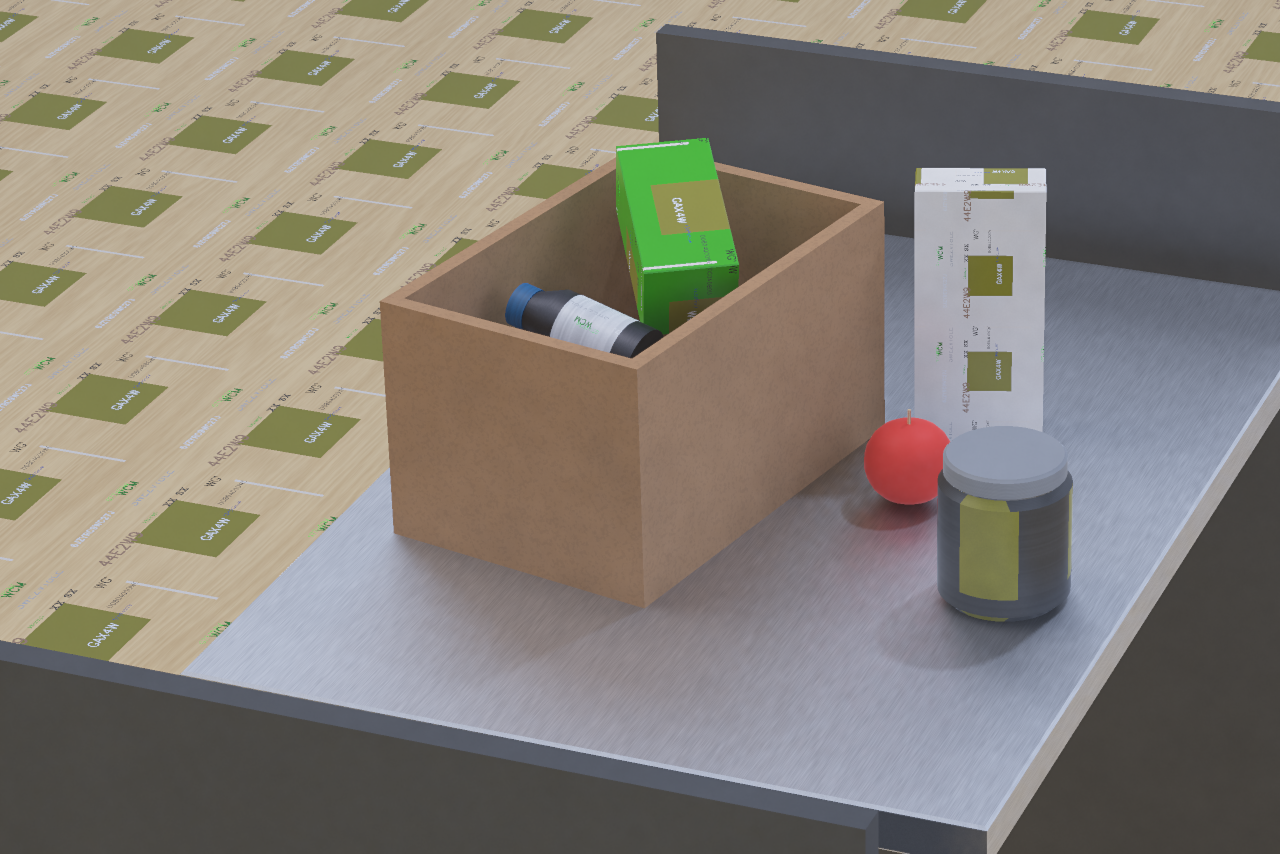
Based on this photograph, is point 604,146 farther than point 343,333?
Yes

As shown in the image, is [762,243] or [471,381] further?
[762,243]

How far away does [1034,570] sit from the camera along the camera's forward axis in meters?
2.712

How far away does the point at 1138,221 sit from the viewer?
3.220 m

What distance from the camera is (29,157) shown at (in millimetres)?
5432

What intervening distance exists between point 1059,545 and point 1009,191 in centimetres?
27.8

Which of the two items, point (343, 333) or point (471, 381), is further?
point (343, 333)

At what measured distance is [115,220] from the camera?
524.8cm

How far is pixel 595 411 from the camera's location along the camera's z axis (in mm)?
2718

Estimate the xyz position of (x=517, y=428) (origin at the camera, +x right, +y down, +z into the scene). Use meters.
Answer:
(-0.078, 0.001, 2.761)

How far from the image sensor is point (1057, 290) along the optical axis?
3174 mm

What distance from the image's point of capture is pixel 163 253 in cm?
515.7

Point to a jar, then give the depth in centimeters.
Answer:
(1004, 523), 269.4 centimeters

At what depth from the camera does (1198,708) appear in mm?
3382

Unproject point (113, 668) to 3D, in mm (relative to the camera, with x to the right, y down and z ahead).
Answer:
(-297, 136, 2434)

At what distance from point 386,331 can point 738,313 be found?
0.750 ft

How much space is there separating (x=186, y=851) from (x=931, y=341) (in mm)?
721

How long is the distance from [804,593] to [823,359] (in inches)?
7.48
